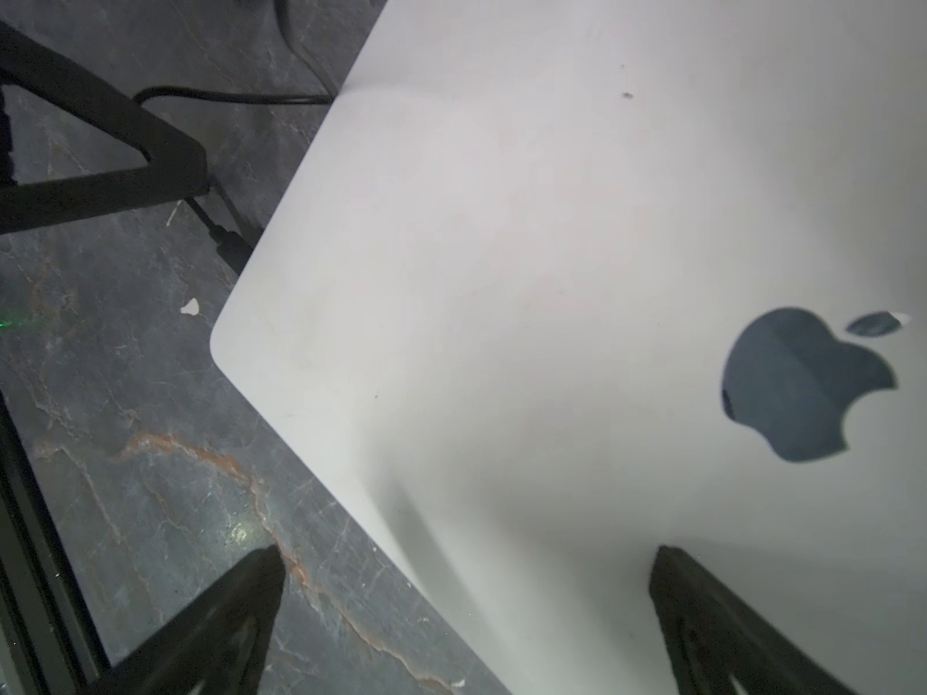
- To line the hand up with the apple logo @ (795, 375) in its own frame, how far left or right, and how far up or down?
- right 74 millimeters / up 43 millimeters
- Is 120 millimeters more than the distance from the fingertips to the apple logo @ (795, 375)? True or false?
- true
